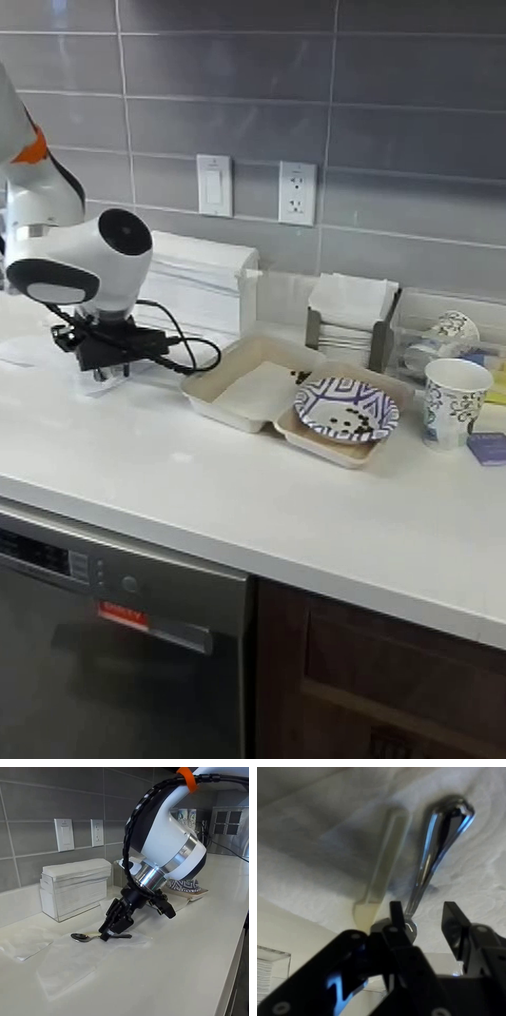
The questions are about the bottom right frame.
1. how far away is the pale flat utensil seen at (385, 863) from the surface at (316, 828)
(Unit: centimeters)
4.3
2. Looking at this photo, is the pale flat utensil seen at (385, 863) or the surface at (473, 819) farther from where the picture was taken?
pale flat utensil seen at (385, 863)
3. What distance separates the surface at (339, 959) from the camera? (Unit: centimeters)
10.1
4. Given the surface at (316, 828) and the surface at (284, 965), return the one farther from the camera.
surface at (284, 965)
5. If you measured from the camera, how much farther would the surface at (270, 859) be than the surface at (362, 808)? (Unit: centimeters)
2.5
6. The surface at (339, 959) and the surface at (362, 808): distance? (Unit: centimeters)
6.3
